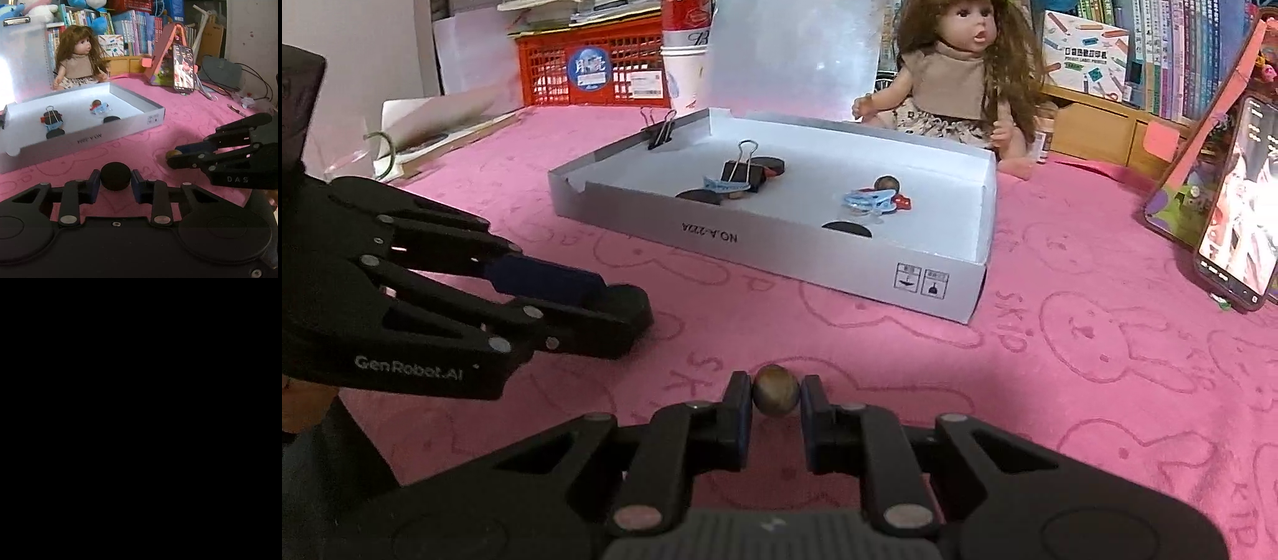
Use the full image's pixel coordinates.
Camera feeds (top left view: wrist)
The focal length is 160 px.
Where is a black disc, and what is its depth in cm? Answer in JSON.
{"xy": [116, 175], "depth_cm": 15.9}
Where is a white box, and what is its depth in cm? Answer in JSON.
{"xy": [77, 139], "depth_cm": 22.0}
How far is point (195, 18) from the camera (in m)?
0.673
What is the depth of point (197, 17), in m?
0.654
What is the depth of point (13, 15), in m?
0.355
